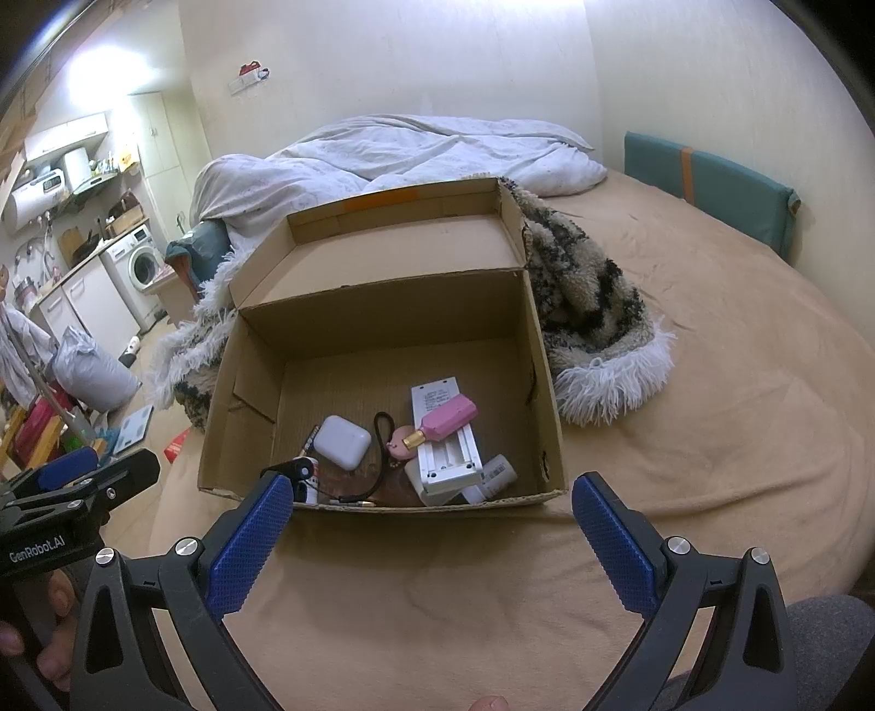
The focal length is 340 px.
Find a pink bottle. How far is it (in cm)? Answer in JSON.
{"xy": [448, 418], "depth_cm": 25.1}
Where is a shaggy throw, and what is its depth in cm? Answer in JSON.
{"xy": [608, 356], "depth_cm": 30.3}
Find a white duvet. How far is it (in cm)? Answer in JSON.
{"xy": [366, 154], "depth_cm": 105.6}
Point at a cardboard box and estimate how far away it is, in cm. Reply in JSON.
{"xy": [369, 297], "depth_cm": 28.9}
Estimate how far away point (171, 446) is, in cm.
85.3
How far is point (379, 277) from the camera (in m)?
0.279
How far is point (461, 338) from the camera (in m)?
0.352
